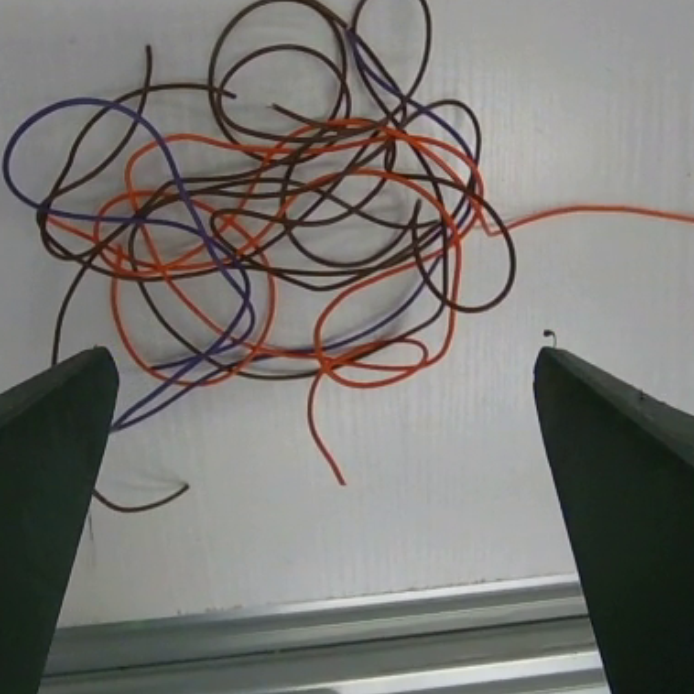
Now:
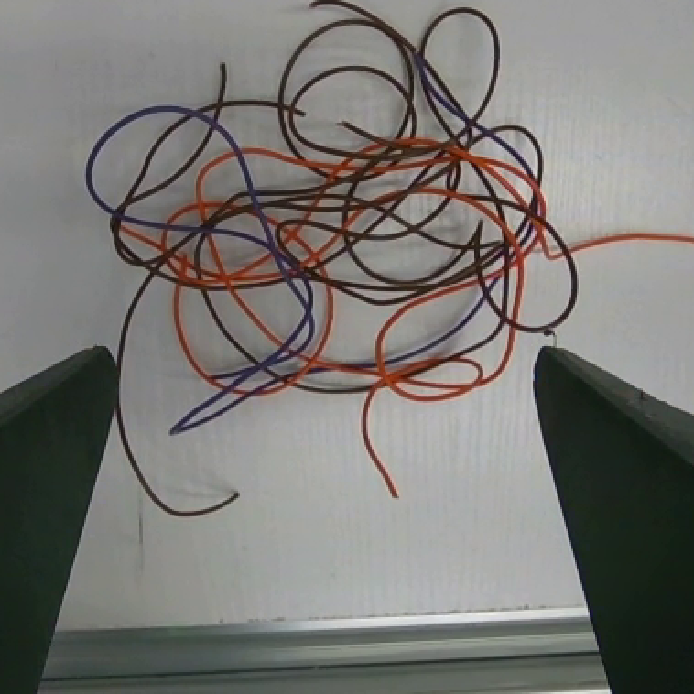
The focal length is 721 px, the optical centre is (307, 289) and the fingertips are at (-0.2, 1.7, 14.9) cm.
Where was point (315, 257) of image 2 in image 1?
[254, 243]
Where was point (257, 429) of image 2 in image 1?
[203, 419]
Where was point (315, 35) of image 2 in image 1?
[243, 14]
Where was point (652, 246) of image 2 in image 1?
[594, 218]
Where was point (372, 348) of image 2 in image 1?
[312, 335]
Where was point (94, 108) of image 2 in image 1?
[15, 97]
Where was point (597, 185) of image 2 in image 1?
[538, 159]
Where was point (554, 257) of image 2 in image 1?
[494, 234]
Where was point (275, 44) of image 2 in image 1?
[202, 24]
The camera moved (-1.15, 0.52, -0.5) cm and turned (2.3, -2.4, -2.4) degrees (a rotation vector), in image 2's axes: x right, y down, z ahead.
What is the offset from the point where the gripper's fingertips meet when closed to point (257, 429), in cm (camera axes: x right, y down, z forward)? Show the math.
In image 1: (203, 419)
Lens distortion: small
With the camera's turn undone = (203, 419) rotated by (-2.3, 2.4, 2.4) degrees = (227, 444)
Disparity in x = 227 - 257 = -30 px
Pixels from centre = 227 - 307 = -80 px
Depth = (focal length * move right - pixels from centre * move ahead) / disparity = (721 * (-1.15) - (-80) * (-0.5)) / (-30) = (-829.15 - 40) / (-30) = -869.15 / (-30) = 29.0 cm
Right of the camera = (x - centre x) * depth / focal length = (257 - 307) * 29.0 / 721 = -2.0 cm
Down from the camera = (y - centre y) * depth / focal length = (429 - 289) * 29.0 / 721 = 5.6 cm
From the fingertips = (right, down, depth) - fingertips = (-2.0, 5.6, 29.0) - (-0.2, 1.7, 14.9) = (-1.8, 3.9, 14.1) cm
Between the fingers? no
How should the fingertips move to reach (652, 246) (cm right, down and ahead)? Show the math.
In image 1: (594, 218)
Lens distortion: too large to triangulate
Depth by eye ~ 27.8 cm
Right of the camera ~ 13.6 cm
Down from the camera ~ -1.7 cm
From the fingertips = (right, down, depth) - fingertips = (13.6, -1.7, 27.8) - (-0.2, 1.7, 14.9) = (13.8, -3.4, 12.9) cm
Between the fingers? no
